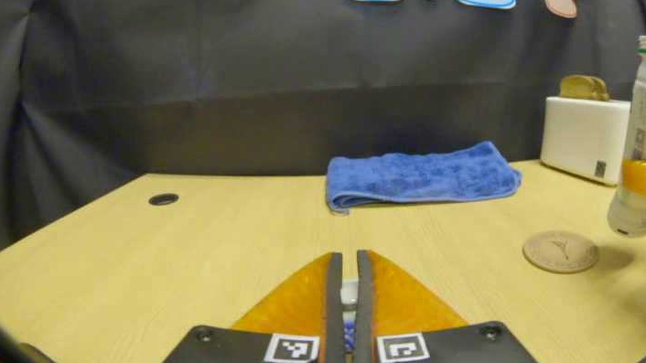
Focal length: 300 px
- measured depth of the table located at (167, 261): 29.4 cm
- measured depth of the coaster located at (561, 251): 23.3 cm
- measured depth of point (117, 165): 62.5 cm
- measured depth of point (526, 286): 20.7 cm
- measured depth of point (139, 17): 45.9 cm
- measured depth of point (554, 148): 48.1 cm
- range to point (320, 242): 35.1 cm
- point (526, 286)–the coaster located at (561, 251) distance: 7.9 cm
